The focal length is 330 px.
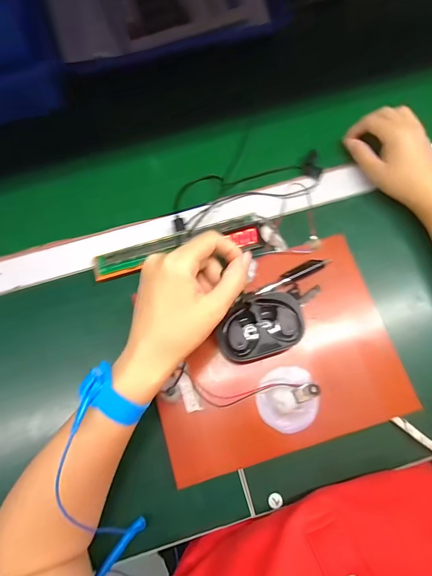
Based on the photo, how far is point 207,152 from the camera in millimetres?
538

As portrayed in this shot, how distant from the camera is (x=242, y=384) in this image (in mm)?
343

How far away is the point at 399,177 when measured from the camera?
0.383 meters

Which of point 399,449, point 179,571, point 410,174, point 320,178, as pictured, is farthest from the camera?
point 320,178

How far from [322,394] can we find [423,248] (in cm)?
20.4

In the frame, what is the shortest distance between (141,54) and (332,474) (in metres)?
0.579

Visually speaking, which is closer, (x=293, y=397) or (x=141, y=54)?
(x=293, y=397)

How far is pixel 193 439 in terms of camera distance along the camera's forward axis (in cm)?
32.8

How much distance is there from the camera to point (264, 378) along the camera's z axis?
0.341m

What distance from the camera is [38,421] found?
355 millimetres

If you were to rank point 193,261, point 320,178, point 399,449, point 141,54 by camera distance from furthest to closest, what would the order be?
point 141,54 → point 320,178 → point 399,449 → point 193,261

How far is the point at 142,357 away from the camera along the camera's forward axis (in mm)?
248

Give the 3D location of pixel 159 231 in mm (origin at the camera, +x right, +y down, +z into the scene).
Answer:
(-66, -66, 392)

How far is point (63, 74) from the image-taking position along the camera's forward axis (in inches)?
17.85

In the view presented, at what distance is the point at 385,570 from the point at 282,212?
331mm

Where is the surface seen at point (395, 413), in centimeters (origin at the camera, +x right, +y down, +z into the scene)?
(18.0, 12.6, 33.5)

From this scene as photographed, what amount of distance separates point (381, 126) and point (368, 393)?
0.296m

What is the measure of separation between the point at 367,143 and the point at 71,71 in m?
0.405

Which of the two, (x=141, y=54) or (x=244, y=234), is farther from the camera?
(x=141, y=54)

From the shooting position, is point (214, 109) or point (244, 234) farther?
point (214, 109)

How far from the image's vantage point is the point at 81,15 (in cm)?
44.3

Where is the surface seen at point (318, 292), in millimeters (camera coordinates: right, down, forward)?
(111, 5, 361)

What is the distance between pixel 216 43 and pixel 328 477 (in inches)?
22.17
